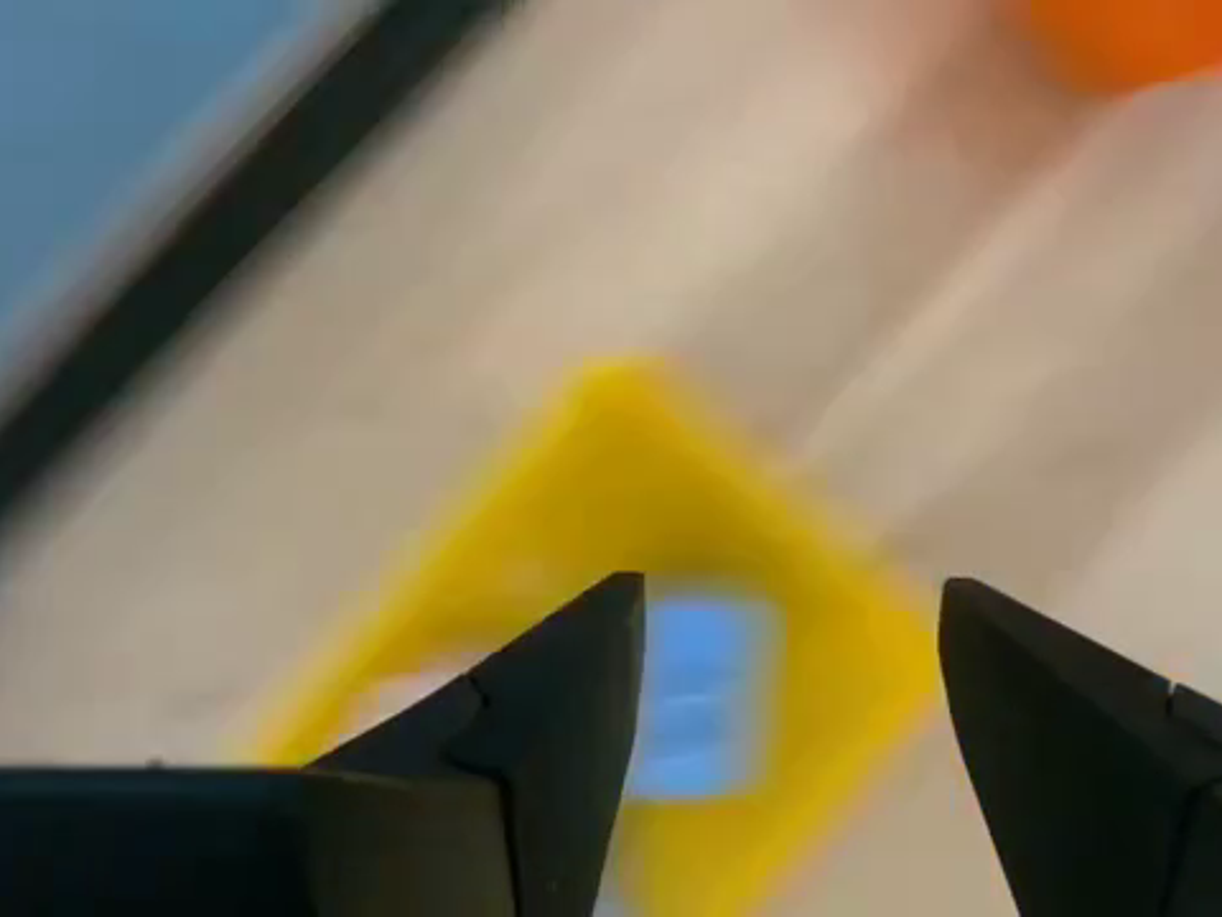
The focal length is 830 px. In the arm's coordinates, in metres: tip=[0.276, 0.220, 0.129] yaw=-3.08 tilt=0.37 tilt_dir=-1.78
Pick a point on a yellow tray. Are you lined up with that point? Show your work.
Yellow tray: pixel (630, 492)
Where the gripper would land: (701, 533)
Error right in the image ≈ -0.021 m
Error up in the image ≈ 0.012 m
Image right, in the arm's axes = (cos(yaw), sin(yaw)) = (cos(-3.08), sin(-3.08)) = (-0.998, -0.062)
Image up, in the arm's axes = (-sin(yaw), cos(yaw)) = (0.062, -0.998)
Move = error right * image right + error up * image up = -0.021 * (-0.998, -0.062) + 0.012 * (0.062, -0.998) = (0.022, -0.011) m
Target = tip + move = (0.276, 0.220) + (0.022, -0.011) = (0.298, 0.209) m
Distance to move = sqrt(0.022^2 + (-0.011)^2) = 0.025 m
Lined up (within 0.02 m)? 0.025 >= 0.02, so no
